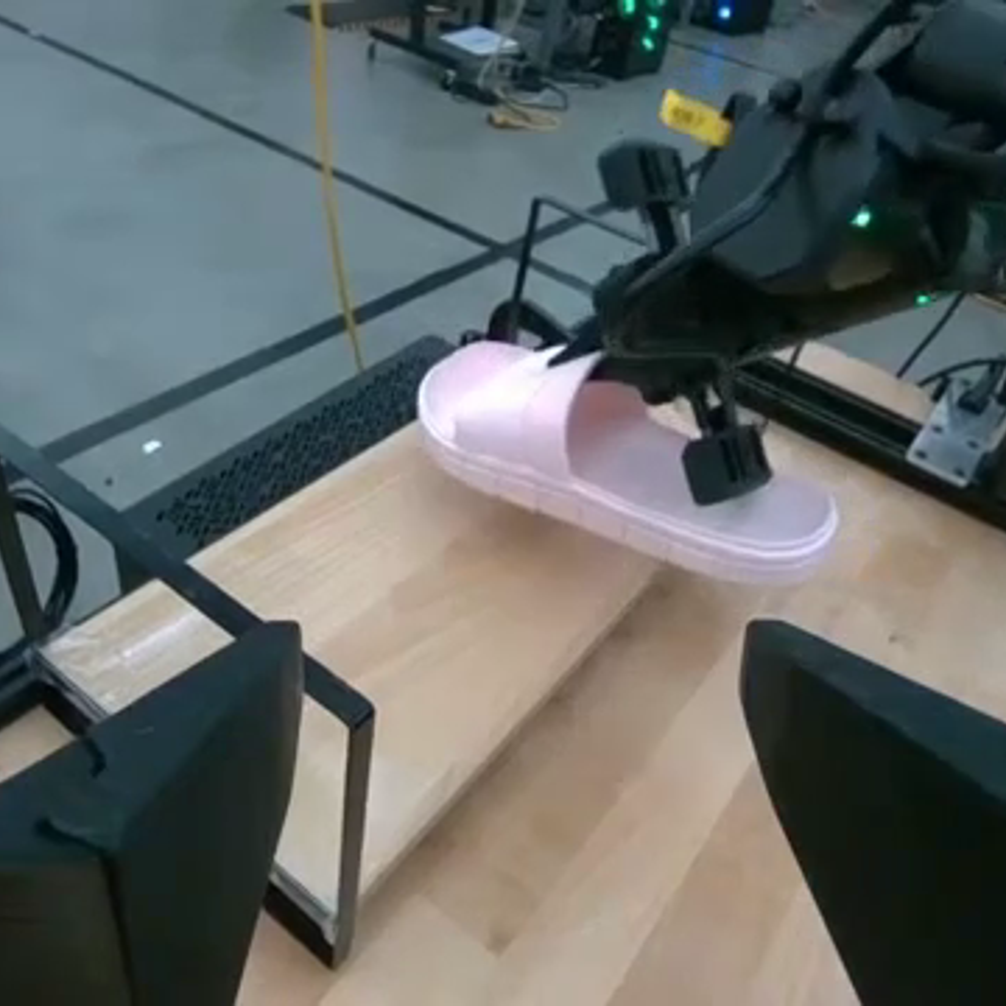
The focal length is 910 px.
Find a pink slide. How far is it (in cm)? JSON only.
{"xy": [546, 434], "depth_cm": 46.9}
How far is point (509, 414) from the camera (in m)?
0.49
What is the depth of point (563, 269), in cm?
297.5
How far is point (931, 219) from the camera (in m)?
0.35
